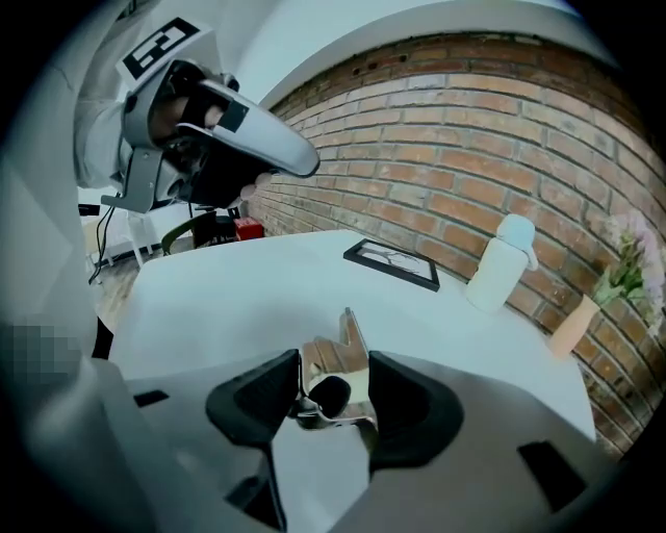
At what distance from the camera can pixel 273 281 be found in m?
0.230

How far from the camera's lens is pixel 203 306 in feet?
0.531

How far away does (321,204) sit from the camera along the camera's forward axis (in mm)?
662

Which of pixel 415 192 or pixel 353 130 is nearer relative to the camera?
pixel 415 192

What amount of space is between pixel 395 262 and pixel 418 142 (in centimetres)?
33.0

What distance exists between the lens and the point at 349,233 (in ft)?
1.694

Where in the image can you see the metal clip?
(324, 355)

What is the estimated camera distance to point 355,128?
1.424 feet

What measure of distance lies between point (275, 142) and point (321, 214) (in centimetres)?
62.2

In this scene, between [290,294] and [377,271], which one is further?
[377,271]

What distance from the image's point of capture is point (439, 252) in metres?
0.355

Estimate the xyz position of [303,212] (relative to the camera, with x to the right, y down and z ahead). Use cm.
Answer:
(-15.2, -29.4, 77.9)

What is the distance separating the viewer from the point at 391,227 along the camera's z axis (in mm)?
442

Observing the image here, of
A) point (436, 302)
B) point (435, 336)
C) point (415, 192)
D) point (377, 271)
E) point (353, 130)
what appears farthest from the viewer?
point (353, 130)

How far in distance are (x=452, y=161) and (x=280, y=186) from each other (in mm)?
939

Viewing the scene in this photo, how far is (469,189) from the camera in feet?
0.867

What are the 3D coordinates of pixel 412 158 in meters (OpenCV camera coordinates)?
(0.212, -0.295, 0.340)

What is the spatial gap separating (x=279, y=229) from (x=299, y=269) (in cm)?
88.8
